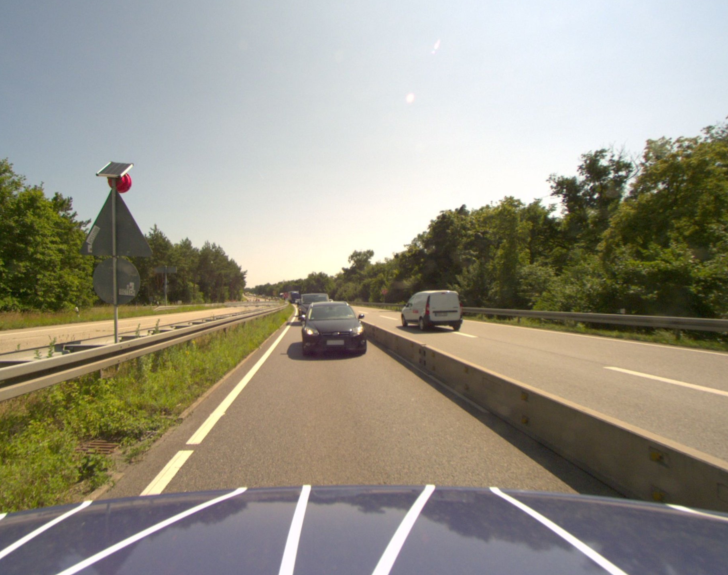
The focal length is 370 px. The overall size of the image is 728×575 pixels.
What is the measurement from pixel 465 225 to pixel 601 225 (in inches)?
445

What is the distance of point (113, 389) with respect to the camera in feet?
16.0

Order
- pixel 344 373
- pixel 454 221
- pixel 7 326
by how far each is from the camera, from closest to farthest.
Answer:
pixel 344 373
pixel 7 326
pixel 454 221

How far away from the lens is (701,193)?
65.4ft

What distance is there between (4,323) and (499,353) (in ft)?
72.8

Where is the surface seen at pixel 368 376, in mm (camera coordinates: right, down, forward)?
(29, 1905, 7803)

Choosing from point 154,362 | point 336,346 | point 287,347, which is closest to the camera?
point 154,362

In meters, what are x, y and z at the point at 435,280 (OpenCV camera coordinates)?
(7.66, -0.75, 43.88)

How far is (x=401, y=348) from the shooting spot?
946 centimetres

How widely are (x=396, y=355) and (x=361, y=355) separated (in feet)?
3.48

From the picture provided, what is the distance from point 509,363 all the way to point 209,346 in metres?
7.95

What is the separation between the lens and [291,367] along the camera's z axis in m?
8.94

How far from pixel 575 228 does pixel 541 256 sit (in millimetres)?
11109

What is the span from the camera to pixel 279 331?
18.6 metres

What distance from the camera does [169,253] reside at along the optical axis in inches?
2524

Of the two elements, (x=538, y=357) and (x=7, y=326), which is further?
(x=7, y=326)

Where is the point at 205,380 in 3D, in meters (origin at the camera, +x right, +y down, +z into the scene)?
(-2.91, 1.69, 6.18)

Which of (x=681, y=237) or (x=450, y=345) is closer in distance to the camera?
(x=450, y=345)

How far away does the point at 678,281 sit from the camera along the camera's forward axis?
15441mm

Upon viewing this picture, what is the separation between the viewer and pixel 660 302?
1615 centimetres

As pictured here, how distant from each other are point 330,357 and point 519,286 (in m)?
22.1

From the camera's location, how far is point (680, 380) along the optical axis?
7.75m

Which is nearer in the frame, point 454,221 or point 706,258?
point 706,258
